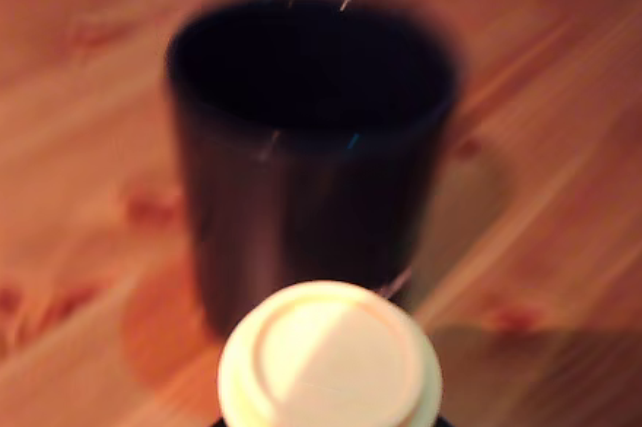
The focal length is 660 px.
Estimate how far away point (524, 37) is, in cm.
38.8
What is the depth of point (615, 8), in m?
0.415
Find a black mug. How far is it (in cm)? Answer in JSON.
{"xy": [315, 98], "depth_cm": 23.3}
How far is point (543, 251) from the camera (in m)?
0.271
